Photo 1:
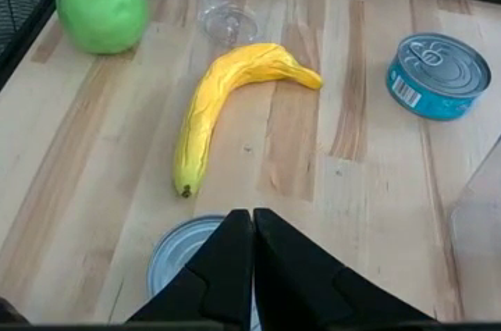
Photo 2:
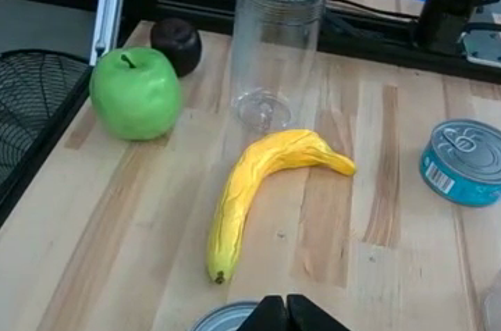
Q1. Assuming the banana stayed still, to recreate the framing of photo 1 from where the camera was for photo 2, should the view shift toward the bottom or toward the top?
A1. toward the bottom

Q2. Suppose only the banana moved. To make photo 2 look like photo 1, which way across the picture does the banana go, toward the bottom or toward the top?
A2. toward the top

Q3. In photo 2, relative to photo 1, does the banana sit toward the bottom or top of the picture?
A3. bottom

